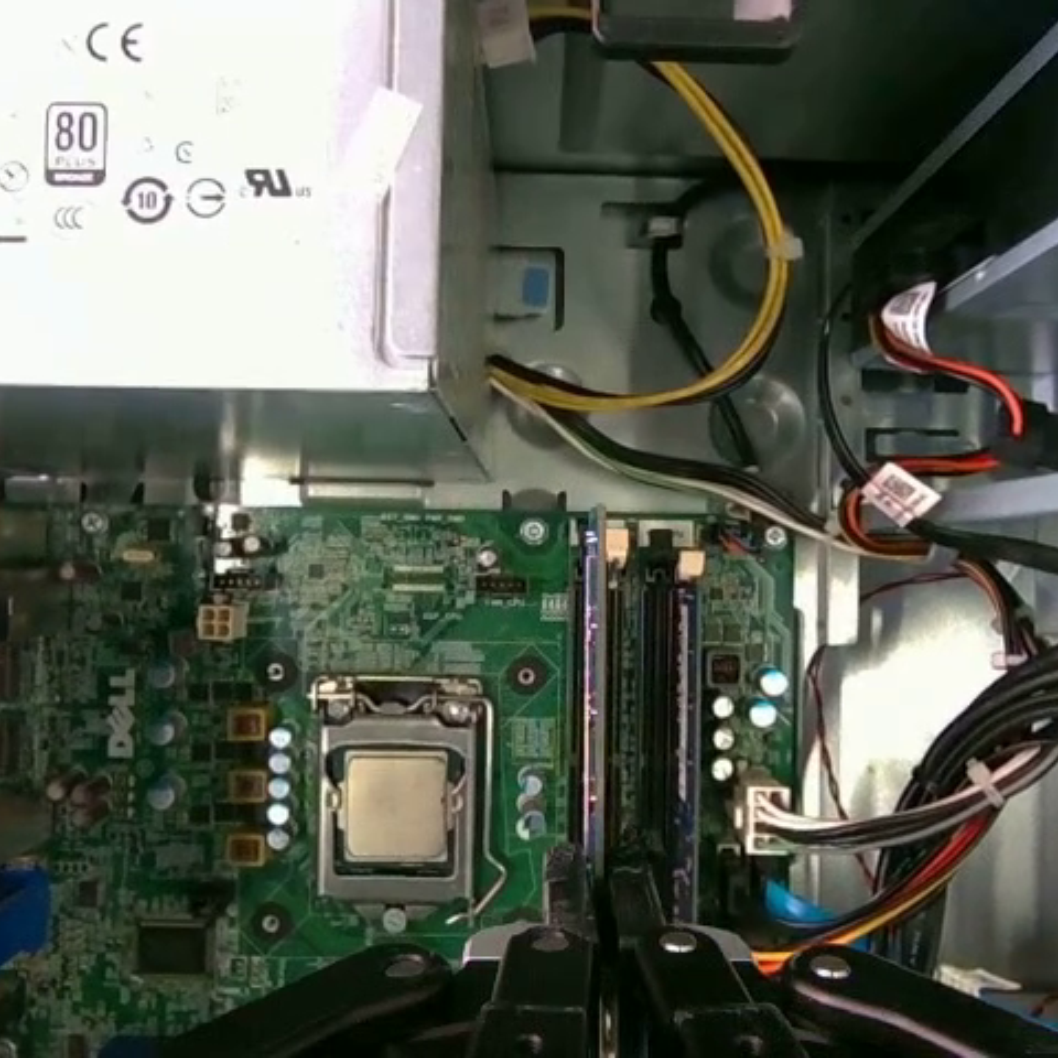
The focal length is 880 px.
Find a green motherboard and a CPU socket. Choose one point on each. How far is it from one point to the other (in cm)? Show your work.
Green motherboard: pixel (289, 726), depth ≈ 26.0 cm
CPU socket: pixel (402, 776), depth ≈ 25.6 cm
Offset in the image plane ≈ 3.7 cm
Depth offset = 26.0 − 25.6 = 0.4 cm
Distance = √(offset in the image plane² + depth offset²) = √(3.7² + 0.4²) = 3.7 cm
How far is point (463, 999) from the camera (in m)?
0.101
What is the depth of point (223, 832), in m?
0.262
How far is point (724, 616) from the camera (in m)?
0.264
